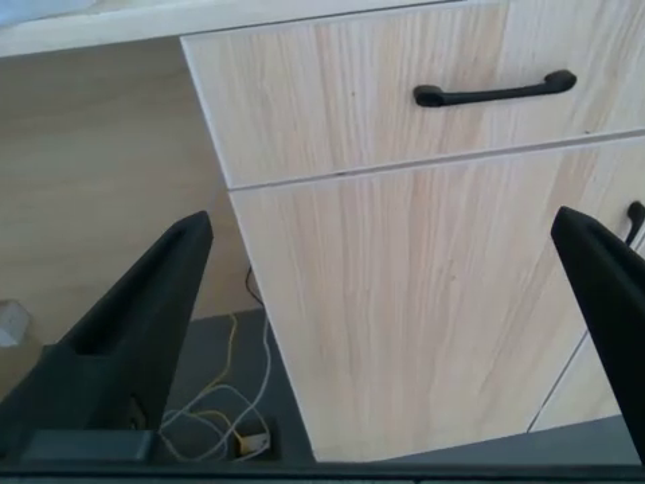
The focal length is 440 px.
(1) how far apart the spot at pixel (532, 449) and the black handle at (496, 92)
A. 0.949 m
B. 4.041 m
C. 8.340 m
D. 1.958 m
Solution: A
(2) Estimate how far from the lens the spot at pixel (532, 449) is.
A. 1.493 m
B. 0.985 m
Solution: B
(3) the depth at the black handle at (496, 92)?
A. 0.232 m
B. 0.338 m
C. 0.494 m
Solution: B
(4) the depth at the spot at pixel (566, 410)?
A. 1.542 m
B. 0.947 m
C. 4.092 m
D. 2.512 m
Solution: B
(5) What is the distance between the camera and the spot at pixel (191, 166)?
A. 0.448 m
B. 0.979 m
Solution: B
(6) Which is nearer to us in this shot, the spot at pixel (532, 374) or the spot at pixel (151, 131)?
A. the spot at pixel (151, 131)
B. the spot at pixel (532, 374)
Solution: B
